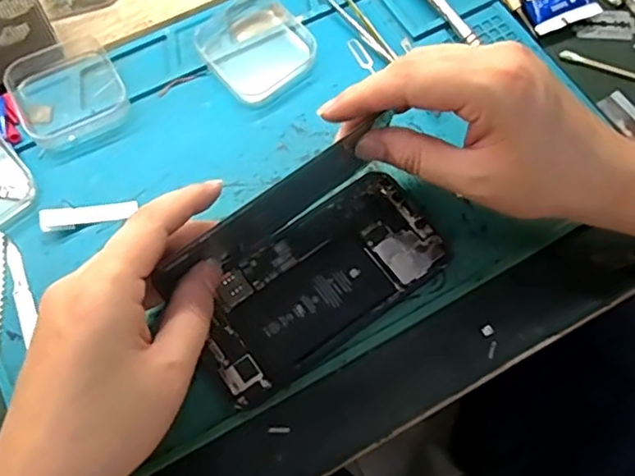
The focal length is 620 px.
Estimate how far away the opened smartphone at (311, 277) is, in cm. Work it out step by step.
Opposite edges: (209, 366), (417, 209)
Real size parallel to the image plane ~ 14.3 cm
Apparent size = sqrt((417 - 209)**2 + (366 - 209)**2) = 261 px
Depth = focal length * real size / apparent size = 620 * 14.3 / 261 = 34.0 cm
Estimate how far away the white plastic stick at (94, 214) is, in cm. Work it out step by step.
Opposite edges: (39, 219), (138, 209)
Real size parallel to the image plane ~ 5.7 cm
Apparent size = sqrt((138 - 39)**2 + (219 - 209)**2) = 100 px
Depth = focal length * real size / apparent size = 620 * 5.7 / 100 = 35.3 cm
